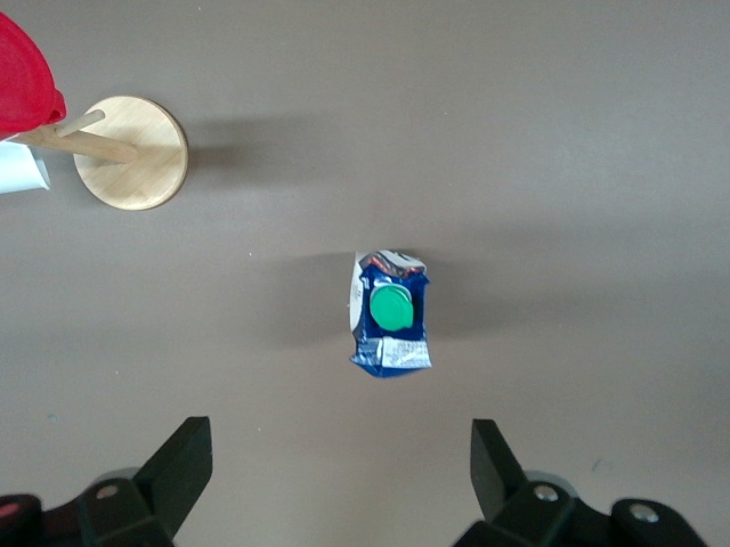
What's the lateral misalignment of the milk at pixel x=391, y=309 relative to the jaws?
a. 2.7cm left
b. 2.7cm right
b. 2.7cm right

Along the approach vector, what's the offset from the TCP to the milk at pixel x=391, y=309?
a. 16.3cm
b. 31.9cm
a. 16.3cm

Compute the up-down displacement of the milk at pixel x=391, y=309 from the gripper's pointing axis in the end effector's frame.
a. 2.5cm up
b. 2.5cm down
a. 2.5cm up

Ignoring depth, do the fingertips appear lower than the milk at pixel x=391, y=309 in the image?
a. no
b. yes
b. yes

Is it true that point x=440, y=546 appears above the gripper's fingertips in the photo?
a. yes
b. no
b. no

